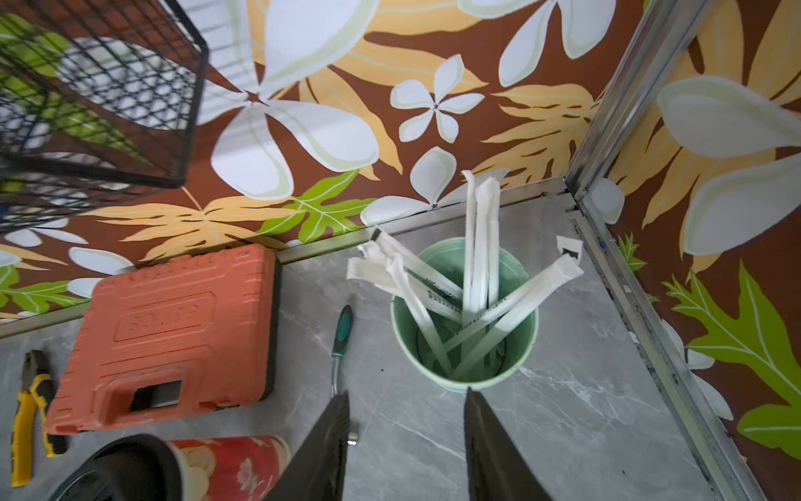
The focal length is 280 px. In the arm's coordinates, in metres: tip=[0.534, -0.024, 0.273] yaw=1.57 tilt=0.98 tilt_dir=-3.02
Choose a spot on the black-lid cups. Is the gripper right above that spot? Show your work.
Black-lid cups: pixel (129, 473)
Where the gripper would land: (439, 416)
Offset right in the image ≈ -0.179 m
Offset up in the image ≈ -0.031 m
Image right, in the arm's axes = (cos(yaw), sin(yaw)) = (cos(1.57), sin(1.57)) = (0.001, 1.000)
Image up, in the arm's axes = (-sin(yaw), cos(yaw)) = (-1.000, 0.001)
Move = offset right · image right + offset up · image up = -0.179 · (0.001, 1.000) + (-0.031) · (-1.000, 0.001) = (0.031, -0.179) m
Target = tip + move = (0.534, -0.024) + (0.031, -0.179) = (0.565, -0.203) m
Length of the move = √(0.031² + (-0.179)²) = 0.182 m
Lined up (within 0.02 m)? 0.182 ≥ 0.02, so no
